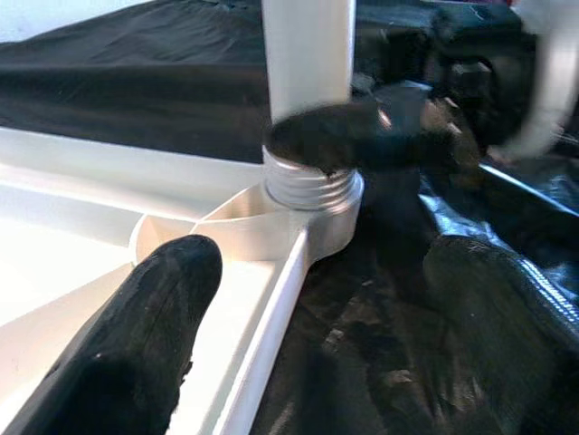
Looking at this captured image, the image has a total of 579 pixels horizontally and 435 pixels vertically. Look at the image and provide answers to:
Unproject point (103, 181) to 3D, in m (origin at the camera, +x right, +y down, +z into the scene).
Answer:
(-0.126, -0.024, 0.243)

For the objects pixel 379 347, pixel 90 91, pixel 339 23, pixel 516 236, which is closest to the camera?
pixel 339 23

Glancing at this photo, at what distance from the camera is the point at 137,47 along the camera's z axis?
479 millimetres

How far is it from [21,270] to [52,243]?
0.021 meters

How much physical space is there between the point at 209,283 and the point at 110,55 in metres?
0.471

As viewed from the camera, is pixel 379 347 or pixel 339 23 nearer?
pixel 339 23

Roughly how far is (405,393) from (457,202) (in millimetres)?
117

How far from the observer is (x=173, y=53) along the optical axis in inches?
17.90

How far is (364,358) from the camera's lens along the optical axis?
0.504 feet

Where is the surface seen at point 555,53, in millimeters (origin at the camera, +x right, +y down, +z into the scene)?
(83, -52, 115)

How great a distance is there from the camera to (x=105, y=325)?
60 millimetres

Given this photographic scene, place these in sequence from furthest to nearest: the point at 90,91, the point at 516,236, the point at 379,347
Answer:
1. the point at 90,91
2. the point at 516,236
3. the point at 379,347

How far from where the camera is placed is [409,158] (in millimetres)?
128

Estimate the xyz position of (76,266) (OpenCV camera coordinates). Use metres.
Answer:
(-0.116, 0.026, 0.194)

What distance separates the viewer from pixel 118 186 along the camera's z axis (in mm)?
240

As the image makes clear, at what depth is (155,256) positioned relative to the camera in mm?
82

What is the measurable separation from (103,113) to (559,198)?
354 millimetres

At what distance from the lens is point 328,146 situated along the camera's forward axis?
5.09 inches

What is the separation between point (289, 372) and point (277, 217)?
0.223 feet

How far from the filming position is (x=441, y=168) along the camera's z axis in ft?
0.438

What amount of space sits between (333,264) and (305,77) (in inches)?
3.79

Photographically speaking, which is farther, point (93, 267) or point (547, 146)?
point (93, 267)

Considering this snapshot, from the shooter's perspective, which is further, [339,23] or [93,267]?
[93,267]
